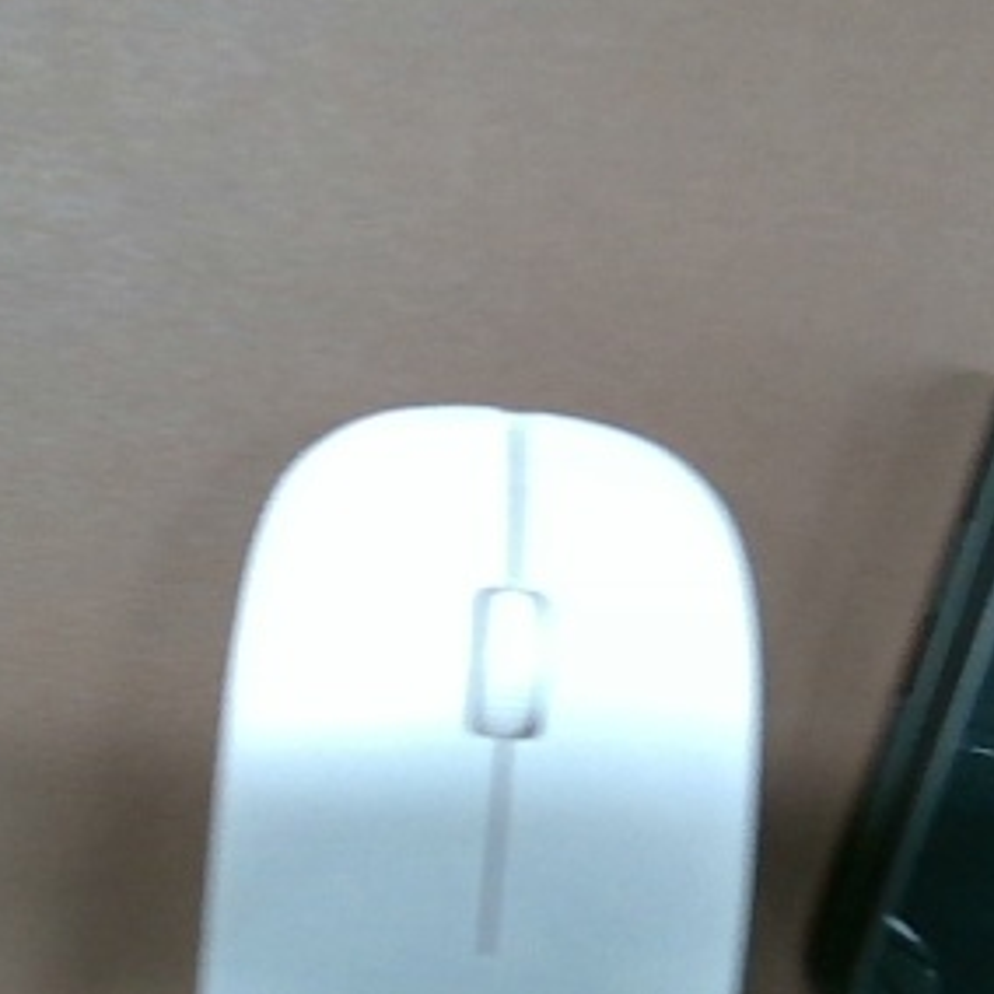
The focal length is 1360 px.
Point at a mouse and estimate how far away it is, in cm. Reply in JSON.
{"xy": [474, 943], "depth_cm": 14.0}
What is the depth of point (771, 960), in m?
0.174
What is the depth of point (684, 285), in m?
0.163
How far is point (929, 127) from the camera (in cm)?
16.4
